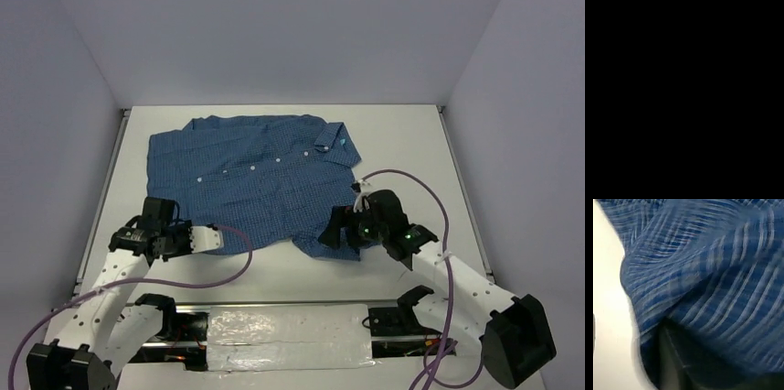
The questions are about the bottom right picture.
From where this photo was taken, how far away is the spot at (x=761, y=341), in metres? Close to 0.137 metres.
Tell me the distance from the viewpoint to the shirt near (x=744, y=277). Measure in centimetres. That's 13.2 centimetres.
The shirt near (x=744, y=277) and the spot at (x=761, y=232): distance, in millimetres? About 19 millimetres.
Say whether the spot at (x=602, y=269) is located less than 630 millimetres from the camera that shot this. Yes.
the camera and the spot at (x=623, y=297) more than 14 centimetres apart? Yes.
